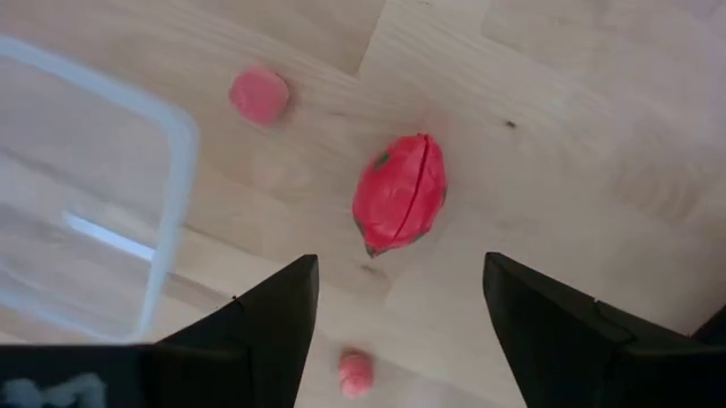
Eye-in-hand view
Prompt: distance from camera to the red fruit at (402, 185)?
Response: 18.8 cm.

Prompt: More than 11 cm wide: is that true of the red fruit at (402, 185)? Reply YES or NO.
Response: NO.

